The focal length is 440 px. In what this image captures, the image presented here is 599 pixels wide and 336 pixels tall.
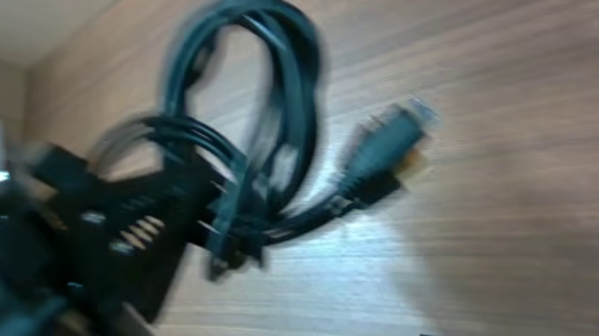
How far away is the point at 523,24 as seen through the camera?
315 mm

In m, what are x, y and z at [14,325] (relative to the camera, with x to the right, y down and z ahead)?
(-0.107, 0.059, 0.153)

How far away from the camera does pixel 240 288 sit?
0.434 meters

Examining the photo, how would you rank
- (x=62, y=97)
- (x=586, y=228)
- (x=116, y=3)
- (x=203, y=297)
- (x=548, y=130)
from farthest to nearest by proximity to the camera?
(x=62, y=97) > (x=116, y=3) > (x=203, y=297) > (x=548, y=130) > (x=586, y=228)

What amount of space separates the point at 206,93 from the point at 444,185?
0.977ft

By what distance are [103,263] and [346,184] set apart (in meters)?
0.113

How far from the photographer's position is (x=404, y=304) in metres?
0.332

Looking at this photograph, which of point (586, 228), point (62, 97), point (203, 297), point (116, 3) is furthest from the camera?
point (62, 97)

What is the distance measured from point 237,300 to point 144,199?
26.2 centimetres

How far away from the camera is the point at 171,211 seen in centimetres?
20.4

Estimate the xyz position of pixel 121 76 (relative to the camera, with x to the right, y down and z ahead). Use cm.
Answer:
(-26.3, -13.5, 63.4)

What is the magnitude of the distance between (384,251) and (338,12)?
219mm

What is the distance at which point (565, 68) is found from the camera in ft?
0.968

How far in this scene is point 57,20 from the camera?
0.711 metres

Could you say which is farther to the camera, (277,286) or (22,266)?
(277,286)

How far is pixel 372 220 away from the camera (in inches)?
14.13

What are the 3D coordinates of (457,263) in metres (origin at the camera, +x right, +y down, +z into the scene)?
(0.111, 0.068, 0.315)

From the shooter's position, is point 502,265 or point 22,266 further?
point 502,265

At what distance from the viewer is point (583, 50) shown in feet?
0.956

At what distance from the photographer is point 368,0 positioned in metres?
0.394

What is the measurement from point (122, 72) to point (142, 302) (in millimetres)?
524

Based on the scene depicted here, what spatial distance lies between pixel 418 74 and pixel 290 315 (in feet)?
0.765

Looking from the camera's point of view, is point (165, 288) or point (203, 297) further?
point (203, 297)
